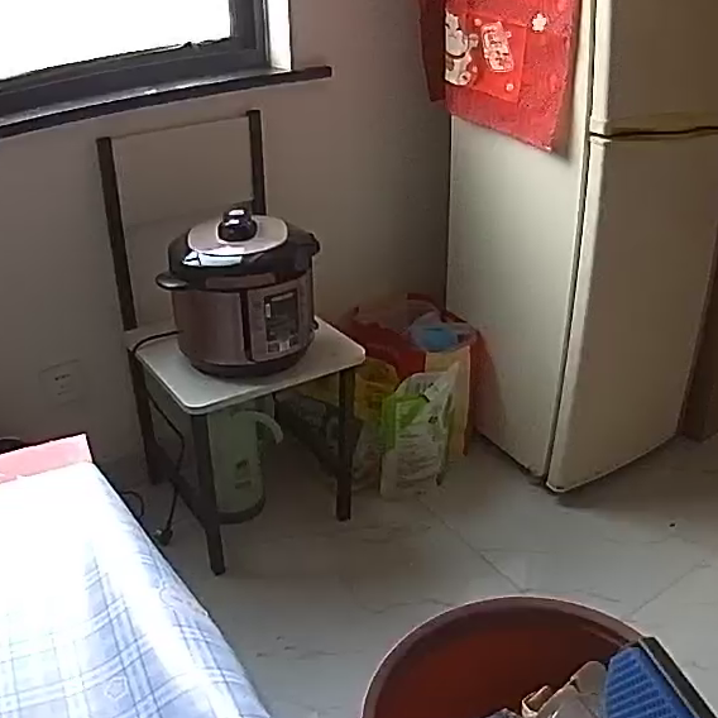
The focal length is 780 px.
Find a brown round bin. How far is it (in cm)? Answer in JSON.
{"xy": [475, 659], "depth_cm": 61.3}
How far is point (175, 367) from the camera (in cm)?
152.3
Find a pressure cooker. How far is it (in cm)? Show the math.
Location: (237, 277)
Endpoints: (232, 377), (240, 207)
Apparent size = sqrt((240 - 232)^2 + (377 - 207)^2) = 170 px
Actual size: about 31.9 cm
Distance = focal length * actual size / apparent size = 780 * 31.9 / 170 = 146.4 cm
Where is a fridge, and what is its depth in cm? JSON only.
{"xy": [588, 243], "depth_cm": 142.5}
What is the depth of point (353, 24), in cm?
159.8
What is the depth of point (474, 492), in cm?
182.1
